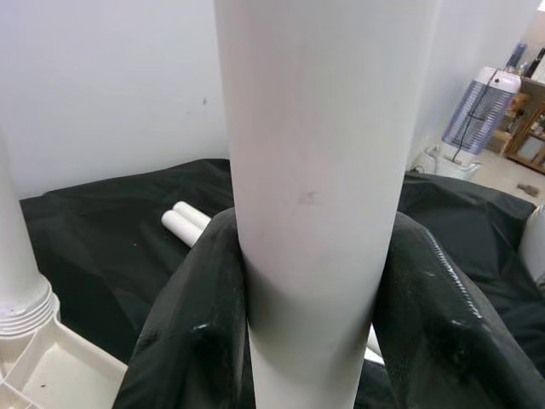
Depth to the spot at 384,225, please.
Answer:
Roughly 0.064 meters.
Estimate how far from the lens the spot at 157,95 is.
Answer:
Roughly 0.553 meters.
Compute the norm of the vector from the spot at 157,95 to the spot at 14,317.
Answer:
Roughly 0.369 meters.
Need the farther of the spot at 317,60 and the spot at 14,317 from the camera.
Answer:
The spot at 14,317.
Out of the spot at 334,201 and the spot at 152,219, which one is the farther away?
Answer:
The spot at 152,219.
What's the as-the-crow-flies distance from the spot at 384,225 to the spot at 367,210?
Answer:
Roughly 0.006 meters.
Checking: how far is the spot at 367,210 from my camera right now?
Answer:
Roughly 0.060 meters.
